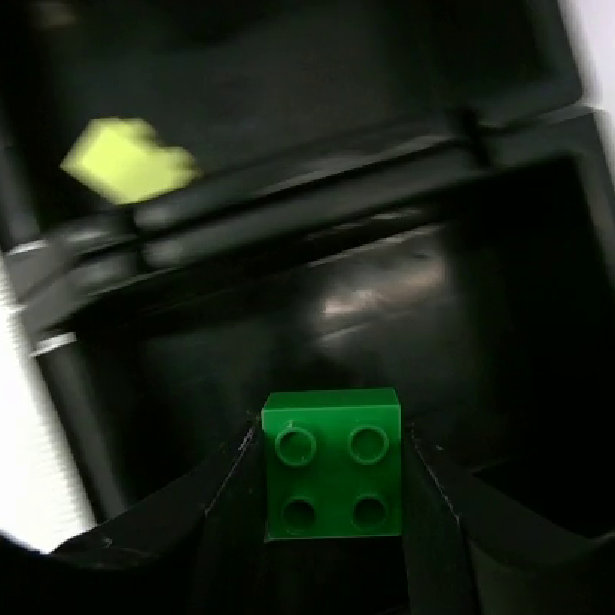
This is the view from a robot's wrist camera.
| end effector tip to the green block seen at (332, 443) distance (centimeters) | 1.5 |
